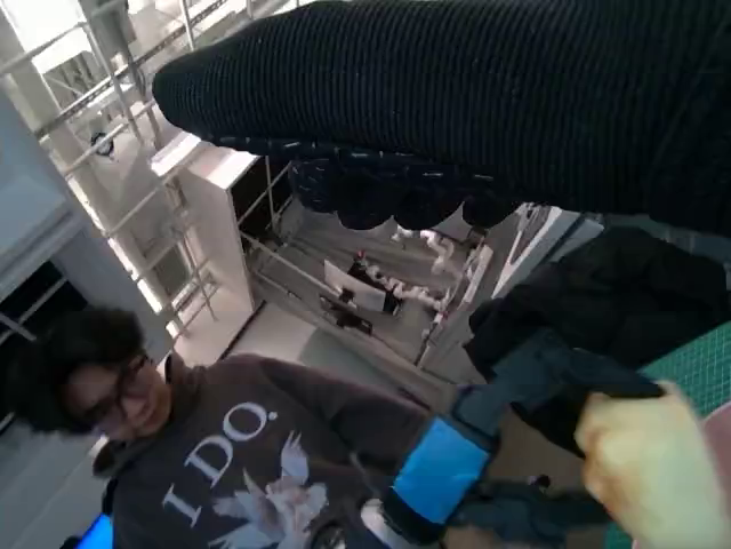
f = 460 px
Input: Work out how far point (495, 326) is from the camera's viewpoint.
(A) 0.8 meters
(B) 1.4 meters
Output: B
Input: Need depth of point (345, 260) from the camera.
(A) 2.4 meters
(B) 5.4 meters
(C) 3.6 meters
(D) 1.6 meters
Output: B
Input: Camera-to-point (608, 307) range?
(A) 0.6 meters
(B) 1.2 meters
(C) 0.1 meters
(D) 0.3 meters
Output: B
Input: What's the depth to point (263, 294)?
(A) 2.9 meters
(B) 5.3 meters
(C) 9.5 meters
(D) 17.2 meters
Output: B
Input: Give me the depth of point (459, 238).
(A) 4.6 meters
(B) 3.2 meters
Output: A
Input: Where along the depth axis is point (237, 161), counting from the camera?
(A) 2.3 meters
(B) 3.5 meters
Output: B
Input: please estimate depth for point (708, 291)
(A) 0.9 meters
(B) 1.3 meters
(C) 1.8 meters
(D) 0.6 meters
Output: B
